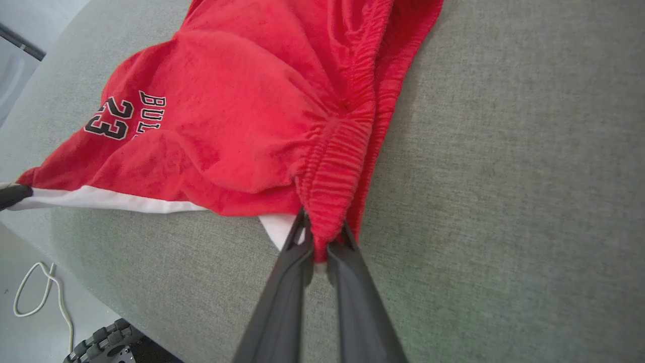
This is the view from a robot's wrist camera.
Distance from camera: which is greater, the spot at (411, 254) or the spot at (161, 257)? spot at (161, 257)
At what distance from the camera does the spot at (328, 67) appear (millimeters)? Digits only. 159
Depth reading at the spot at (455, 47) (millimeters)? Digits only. 152
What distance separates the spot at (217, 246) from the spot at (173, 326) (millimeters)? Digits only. 65
